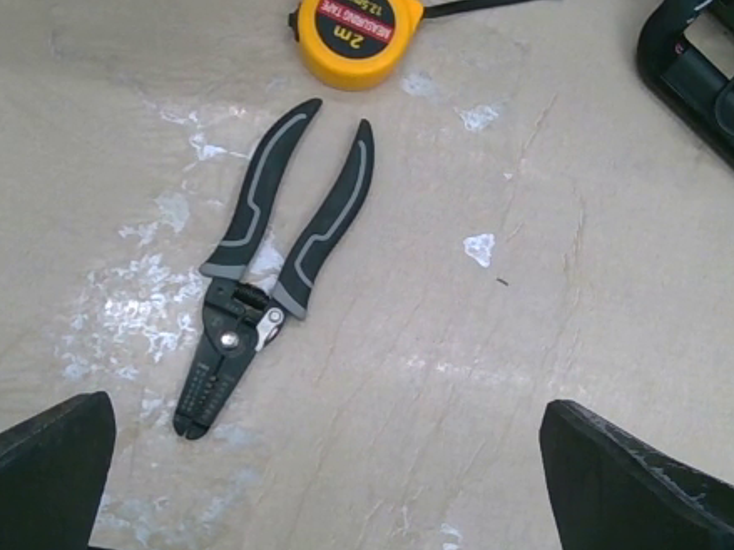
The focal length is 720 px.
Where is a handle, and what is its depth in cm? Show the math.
Location: (345, 199)
Edges: (285, 309), (372, 139)
Apparent span = sqrt((372 - 285)**2 + (309 - 139)**2) = 191 px
Actual span ~ 9.6 cm
Distance from the camera = focal length * actual span / apparent span = 720 * 9.6 / 191 = 36.2 cm
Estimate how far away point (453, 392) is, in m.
0.36
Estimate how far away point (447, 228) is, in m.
0.37
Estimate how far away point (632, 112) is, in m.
0.39
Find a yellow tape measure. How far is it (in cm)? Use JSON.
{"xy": [355, 20], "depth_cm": 35.7}
